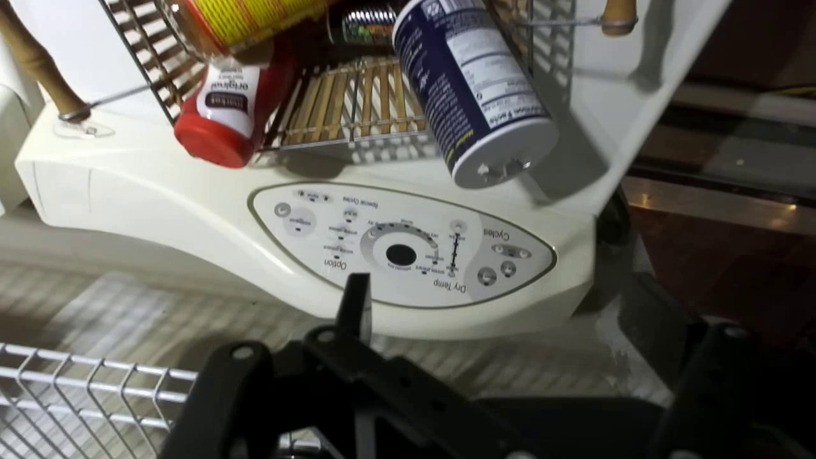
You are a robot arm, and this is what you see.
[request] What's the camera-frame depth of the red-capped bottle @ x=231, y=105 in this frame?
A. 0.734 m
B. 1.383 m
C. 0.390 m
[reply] C. 0.390 m
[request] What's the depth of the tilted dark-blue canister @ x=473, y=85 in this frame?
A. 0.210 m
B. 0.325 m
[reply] B. 0.325 m
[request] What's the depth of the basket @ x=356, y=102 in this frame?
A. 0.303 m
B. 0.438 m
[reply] B. 0.438 m
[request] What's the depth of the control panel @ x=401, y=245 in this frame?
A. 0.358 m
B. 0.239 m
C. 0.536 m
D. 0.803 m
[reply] C. 0.536 m
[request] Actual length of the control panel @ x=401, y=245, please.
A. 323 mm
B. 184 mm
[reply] A. 323 mm
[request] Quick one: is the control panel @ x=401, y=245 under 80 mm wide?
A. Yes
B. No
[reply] B. No
